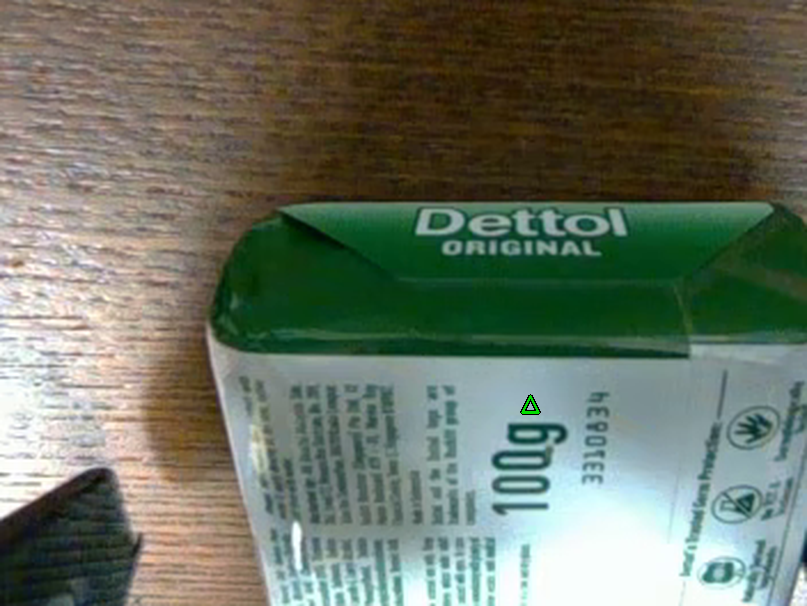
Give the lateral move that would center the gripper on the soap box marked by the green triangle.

0.6 centimeters to the right

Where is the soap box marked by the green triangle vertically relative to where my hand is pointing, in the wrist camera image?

3.4 centimeters up

